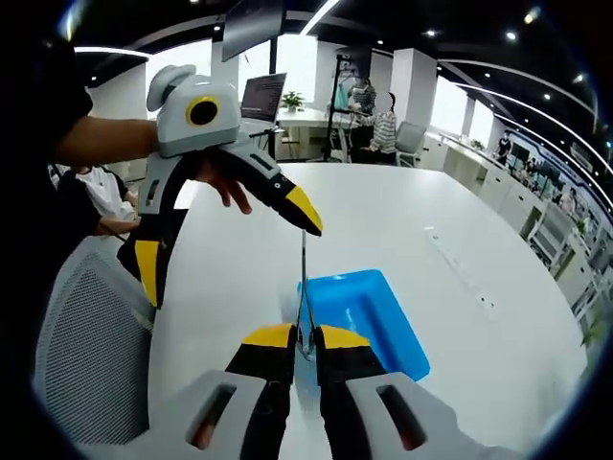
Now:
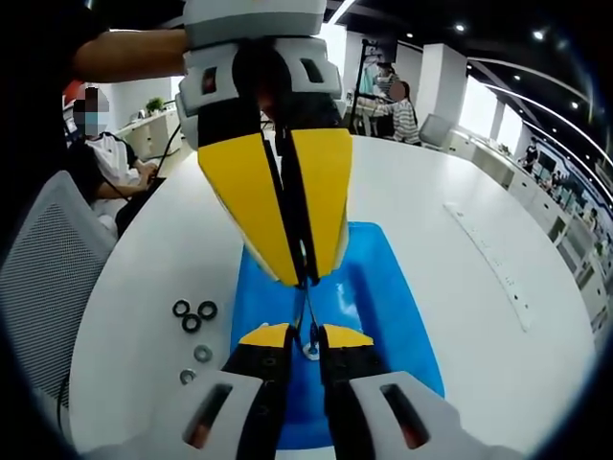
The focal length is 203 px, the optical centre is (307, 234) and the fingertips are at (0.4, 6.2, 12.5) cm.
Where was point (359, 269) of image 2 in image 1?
[368, 298]
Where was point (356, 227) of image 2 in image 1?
[365, 272]
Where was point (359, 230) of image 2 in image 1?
[365, 272]
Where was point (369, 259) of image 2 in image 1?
[374, 291]
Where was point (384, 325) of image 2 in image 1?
[395, 346]
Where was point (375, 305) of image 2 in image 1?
[386, 330]
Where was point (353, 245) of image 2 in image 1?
[363, 283]
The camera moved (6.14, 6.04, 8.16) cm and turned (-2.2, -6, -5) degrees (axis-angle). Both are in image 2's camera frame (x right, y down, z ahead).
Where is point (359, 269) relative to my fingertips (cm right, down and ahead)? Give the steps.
In image 1: (368, 298)
Lens distortion: too large to triangulate
Depth ≈ 20.1 cm
Right of the camera ≈ 5.3 cm
Down from the camera ≈ 3.6 cm
Offset = (right, down, depth) − fingertips = (5.3, 3.6, 20.1) − (0.4, 6.2, 12.5) = (4.9, -2.6, 7.6) cm
Between the fingers? no
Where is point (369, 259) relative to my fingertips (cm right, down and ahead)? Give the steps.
In image 1: (374, 291)
Lens distortion: too large to triangulate
Depth ≈ 19.1 cm
Right of the camera ≈ 6.0 cm
Down from the camera ≈ 2.4 cm
Offset = (right, down, depth) − fingertips = (6.0, 2.4, 19.1) − (0.4, 6.2, 12.5) = (5.6, -3.8, 6.6) cm
Between the fingers? no
